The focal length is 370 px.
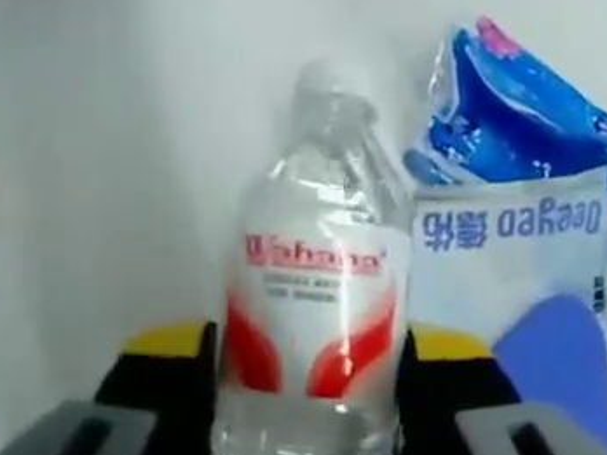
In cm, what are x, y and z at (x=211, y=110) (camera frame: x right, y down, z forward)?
(-4.4, -5.4, 16.3)

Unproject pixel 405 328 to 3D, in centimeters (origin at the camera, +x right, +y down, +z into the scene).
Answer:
(3.0, 3.1, 10.2)

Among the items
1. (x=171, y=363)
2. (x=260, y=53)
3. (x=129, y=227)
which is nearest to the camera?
(x=171, y=363)

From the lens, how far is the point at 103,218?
5.85 inches

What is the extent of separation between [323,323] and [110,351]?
0.342ft

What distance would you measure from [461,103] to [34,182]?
21.5cm

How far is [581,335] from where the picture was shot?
0.117 m

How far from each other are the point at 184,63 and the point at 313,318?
5.85 inches

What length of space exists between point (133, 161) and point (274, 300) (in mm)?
109

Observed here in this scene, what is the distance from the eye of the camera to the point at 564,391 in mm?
108

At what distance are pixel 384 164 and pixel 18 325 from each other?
0.632 feet

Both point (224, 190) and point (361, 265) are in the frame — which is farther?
point (224, 190)

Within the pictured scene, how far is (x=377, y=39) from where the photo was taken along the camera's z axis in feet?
0.577

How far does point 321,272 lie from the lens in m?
0.089

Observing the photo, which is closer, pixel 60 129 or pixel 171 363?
pixel 171 363

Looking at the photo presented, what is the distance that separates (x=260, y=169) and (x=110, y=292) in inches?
3.38

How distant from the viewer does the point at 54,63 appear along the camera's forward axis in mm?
168

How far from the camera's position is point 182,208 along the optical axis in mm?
151

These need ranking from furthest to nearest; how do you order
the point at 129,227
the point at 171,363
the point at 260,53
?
the point at 260,53, the point at 129,227, the point at 171,363

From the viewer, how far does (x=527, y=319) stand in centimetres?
12.3

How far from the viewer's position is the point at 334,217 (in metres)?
0.096

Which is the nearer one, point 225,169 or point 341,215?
point 341,215

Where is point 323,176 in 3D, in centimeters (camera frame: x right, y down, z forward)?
(0.6, -1.5, 10.5)
